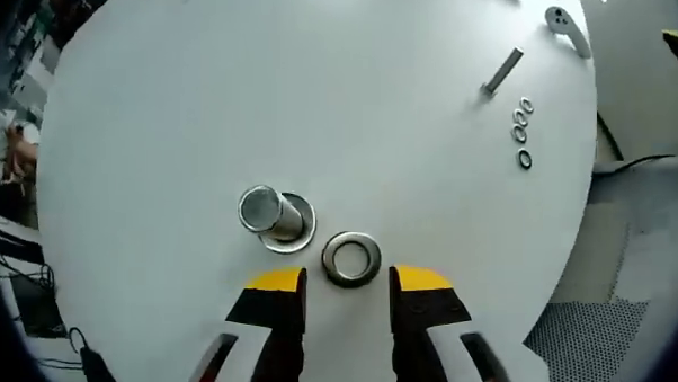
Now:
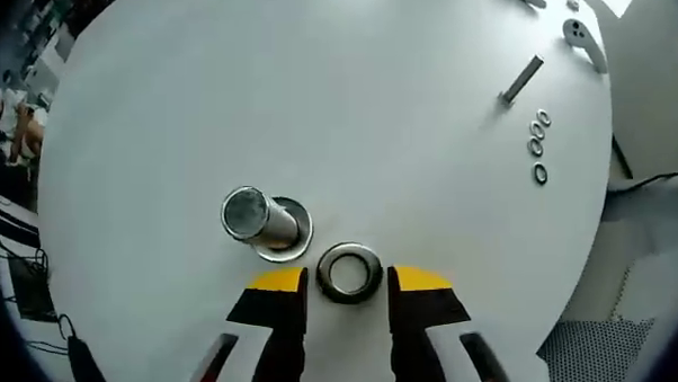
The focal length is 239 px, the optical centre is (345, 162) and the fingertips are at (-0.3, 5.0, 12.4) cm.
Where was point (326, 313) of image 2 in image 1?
[328, 301]
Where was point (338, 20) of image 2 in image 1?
[324, 19]
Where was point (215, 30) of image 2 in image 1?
[203, 34]
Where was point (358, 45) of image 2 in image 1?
[345, 43]
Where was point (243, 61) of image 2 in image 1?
[235, 62]
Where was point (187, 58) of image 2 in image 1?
[177, 61]
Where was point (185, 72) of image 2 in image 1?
[176, 75]
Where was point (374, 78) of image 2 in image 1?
[363, 74]
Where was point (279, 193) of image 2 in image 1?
[284, 189]
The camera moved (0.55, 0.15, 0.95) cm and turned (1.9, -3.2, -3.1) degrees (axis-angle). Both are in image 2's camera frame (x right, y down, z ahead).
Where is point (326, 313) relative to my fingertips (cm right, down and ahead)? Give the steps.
Match in image 1: (328, 301)
Lens distortion: too large to triangulate
Depth by eye ~ 11.6 cm
Right of the camera ~ -1.1 cm
Down from the camera ~ 8.5 cm
Offset = (right, down, depth) - fingertips = (-1.1, 8.5, 11.6) - (-0.3, 5.0, 12.4) = (-0.8, 3.5, -0.8) cm
Between the fingers? no
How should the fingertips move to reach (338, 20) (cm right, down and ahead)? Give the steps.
Match in image 1: (324, 19)
Lens distortion: too large to triangulate
Depth by eye ~ 21.0 cm
Right of the camera ~ -0.7 cm
Down from the camera ~ -14.3 cm
Offset = (right, down, depth) - fingertips = (-0.7, -14.3, 21.0) - (-0.3, 5.0, 12.4) = (-0.4, -19.3, 8.6) cm
Between the fingers? no
